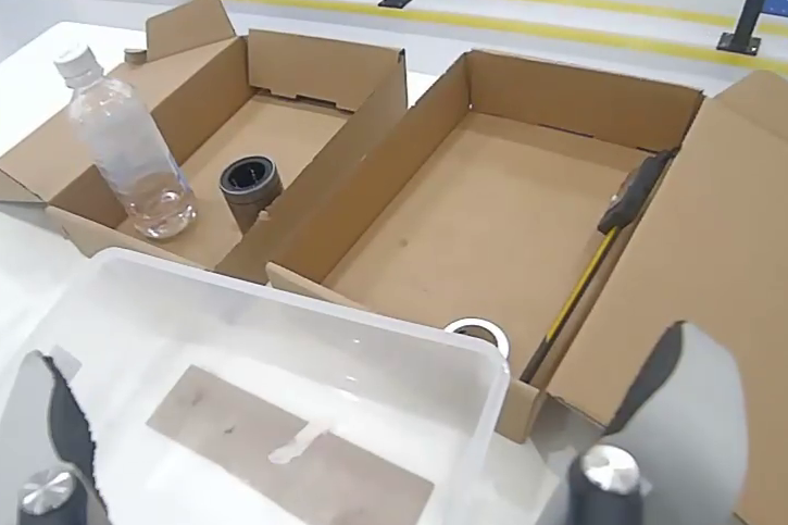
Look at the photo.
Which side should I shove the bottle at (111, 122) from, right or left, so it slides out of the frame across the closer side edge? right
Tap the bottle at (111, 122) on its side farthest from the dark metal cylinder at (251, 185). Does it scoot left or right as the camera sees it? right
